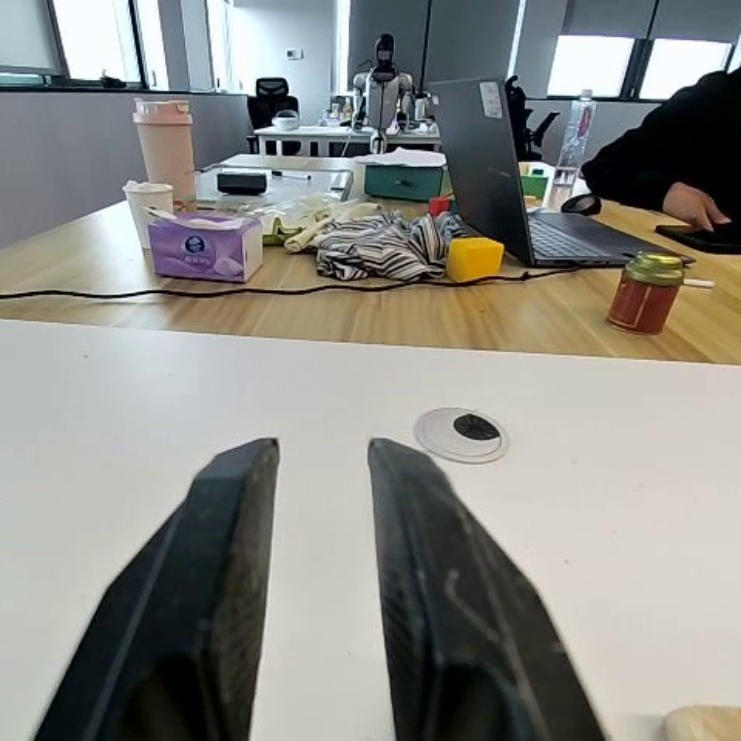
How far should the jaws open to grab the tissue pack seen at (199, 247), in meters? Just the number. 0.071
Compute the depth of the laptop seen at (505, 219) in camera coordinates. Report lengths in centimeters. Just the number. 65.8
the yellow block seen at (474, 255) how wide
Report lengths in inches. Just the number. 2.5
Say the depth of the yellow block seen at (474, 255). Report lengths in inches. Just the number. 22.3
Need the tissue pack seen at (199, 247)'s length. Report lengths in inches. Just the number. 5.3
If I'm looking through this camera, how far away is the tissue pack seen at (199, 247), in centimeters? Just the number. 55.8
